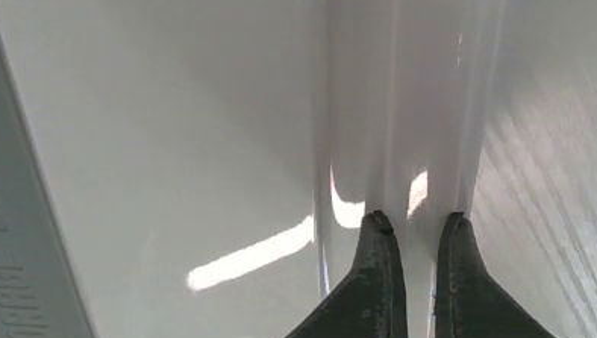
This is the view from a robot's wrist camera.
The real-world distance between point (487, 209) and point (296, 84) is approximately 6 centimeters.
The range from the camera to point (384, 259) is 11 centimeters.
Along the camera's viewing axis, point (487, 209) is 15 centimeters out.
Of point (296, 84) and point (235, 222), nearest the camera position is point (296, 84).
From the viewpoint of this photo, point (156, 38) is 14 centimeters away.
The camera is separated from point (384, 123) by 14 centimeters.
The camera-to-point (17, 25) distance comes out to 15 centimeters.
